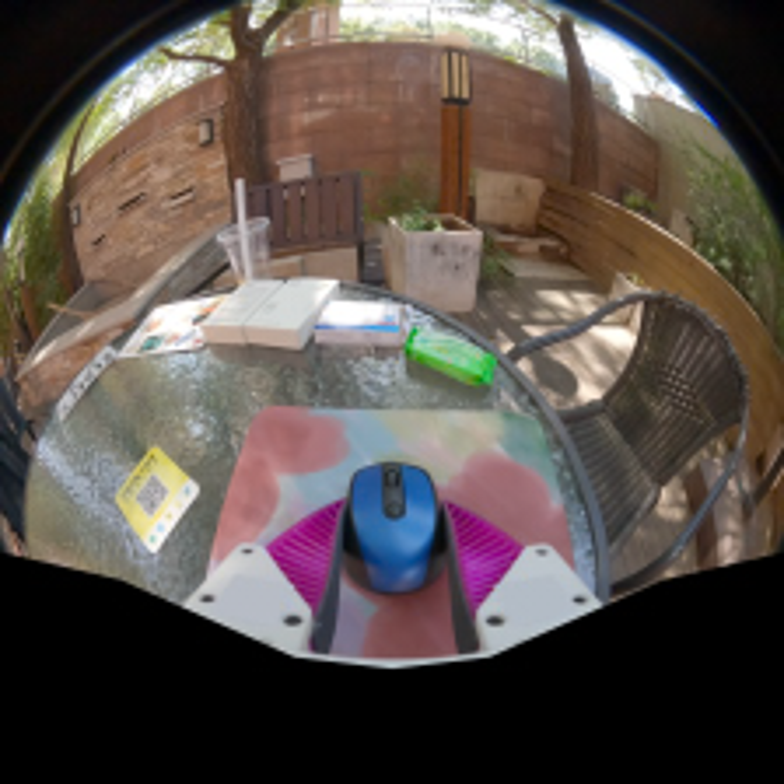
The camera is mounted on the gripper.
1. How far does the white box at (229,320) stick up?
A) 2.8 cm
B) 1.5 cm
A) 2.8 cm
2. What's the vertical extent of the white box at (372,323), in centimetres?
1.5 cm
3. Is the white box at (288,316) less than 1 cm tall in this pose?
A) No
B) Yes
A) No
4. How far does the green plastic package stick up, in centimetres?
1.8 cm
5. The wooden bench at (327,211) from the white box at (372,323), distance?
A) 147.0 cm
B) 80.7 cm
B) 80.7 cm
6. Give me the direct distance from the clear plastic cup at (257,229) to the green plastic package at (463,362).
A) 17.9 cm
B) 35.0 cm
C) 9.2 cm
B) 35.0 cm
